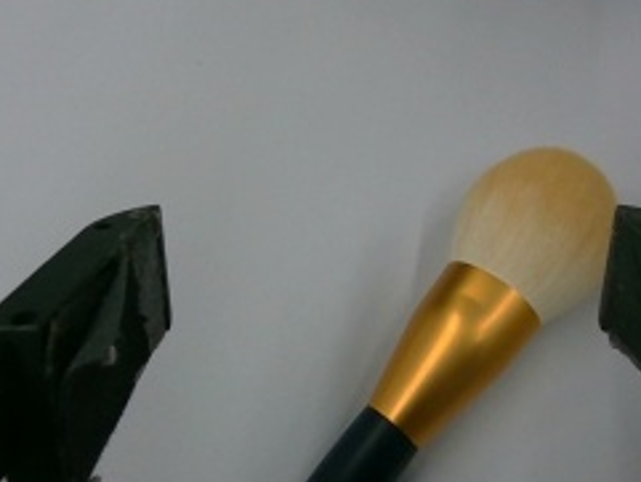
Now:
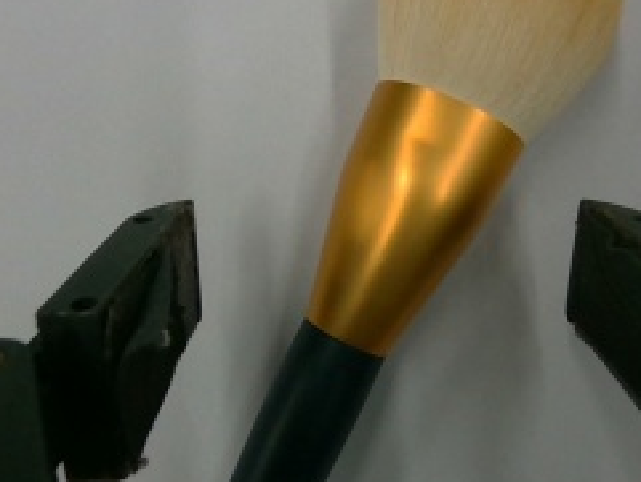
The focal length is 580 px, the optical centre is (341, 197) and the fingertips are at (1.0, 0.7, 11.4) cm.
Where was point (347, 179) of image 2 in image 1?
[415, 318]
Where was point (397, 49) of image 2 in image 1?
[464, 243]
